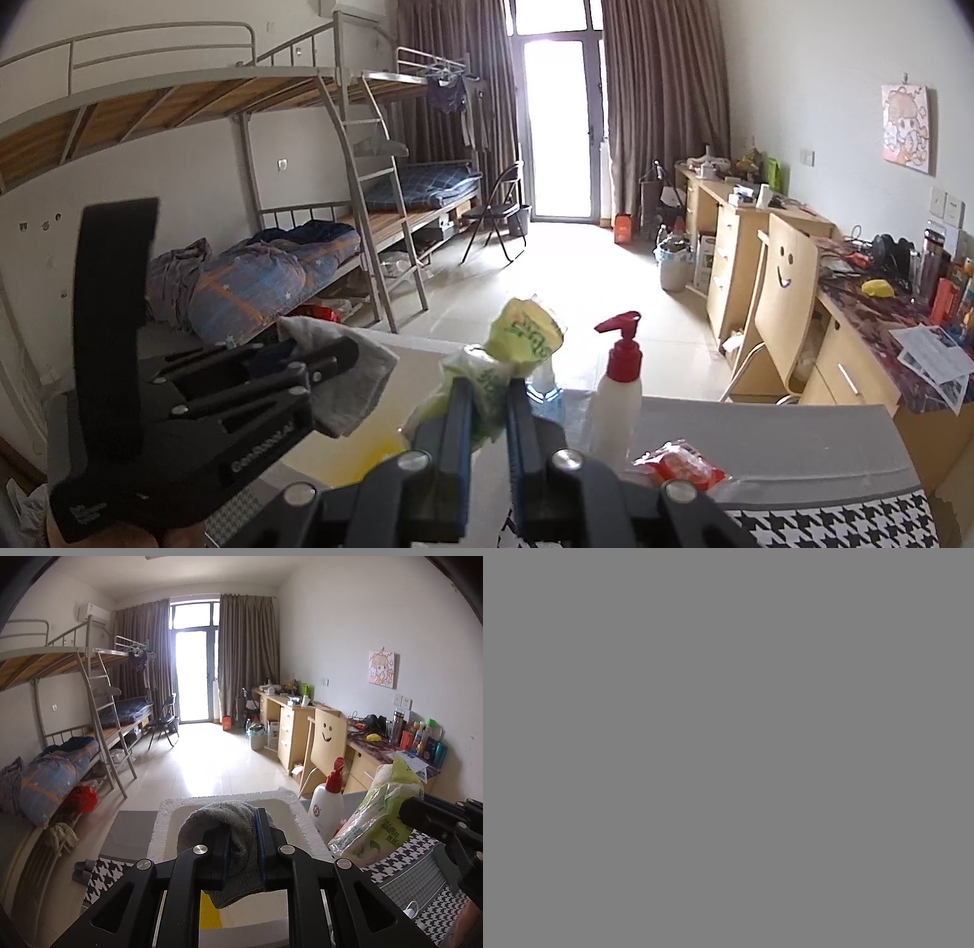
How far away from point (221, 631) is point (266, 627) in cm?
87.4

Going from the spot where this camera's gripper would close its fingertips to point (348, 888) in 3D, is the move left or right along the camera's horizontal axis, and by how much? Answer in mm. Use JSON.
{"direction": "right", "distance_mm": 40}

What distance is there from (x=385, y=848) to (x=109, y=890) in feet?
0.516

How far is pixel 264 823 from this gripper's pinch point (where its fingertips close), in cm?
3.2

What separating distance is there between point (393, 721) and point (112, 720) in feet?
10.793

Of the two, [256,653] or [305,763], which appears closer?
[305,763]

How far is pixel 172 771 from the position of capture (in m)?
2.071

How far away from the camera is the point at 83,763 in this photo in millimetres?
1098

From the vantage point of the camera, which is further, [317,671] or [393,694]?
[317,671]

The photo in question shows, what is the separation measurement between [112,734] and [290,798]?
7.077 feet

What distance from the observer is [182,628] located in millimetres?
2764

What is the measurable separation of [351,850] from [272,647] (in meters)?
3.847

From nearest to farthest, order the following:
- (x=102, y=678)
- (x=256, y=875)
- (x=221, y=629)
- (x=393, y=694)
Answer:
(x=256, y=875)
(x=393, y=694)
(x=102, y=678)
(x=221, y=629)

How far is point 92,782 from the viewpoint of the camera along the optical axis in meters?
1.500

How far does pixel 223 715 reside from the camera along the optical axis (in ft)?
11.465

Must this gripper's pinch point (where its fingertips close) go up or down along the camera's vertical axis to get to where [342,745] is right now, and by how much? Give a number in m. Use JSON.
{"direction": "up", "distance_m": 0.154}

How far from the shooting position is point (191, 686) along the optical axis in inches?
133.46

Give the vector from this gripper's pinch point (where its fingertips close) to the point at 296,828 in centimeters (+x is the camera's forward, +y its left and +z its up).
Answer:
(6.6, -6.1, -3.6)

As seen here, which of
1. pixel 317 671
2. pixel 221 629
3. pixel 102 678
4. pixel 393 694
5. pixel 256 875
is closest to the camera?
pixel 256 875

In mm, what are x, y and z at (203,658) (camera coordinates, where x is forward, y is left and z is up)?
(3165, 776, 2118)

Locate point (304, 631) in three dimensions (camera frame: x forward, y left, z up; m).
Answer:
(2.095, -0.905, 1.974)

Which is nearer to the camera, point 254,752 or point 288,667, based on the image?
point 254,752

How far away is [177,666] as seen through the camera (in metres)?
3.139

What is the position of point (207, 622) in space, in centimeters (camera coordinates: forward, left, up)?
(280.9, 70.0, 283.5)

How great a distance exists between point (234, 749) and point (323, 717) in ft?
5.355

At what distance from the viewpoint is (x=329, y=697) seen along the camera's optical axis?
6.214 feet

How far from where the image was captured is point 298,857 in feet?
0.238
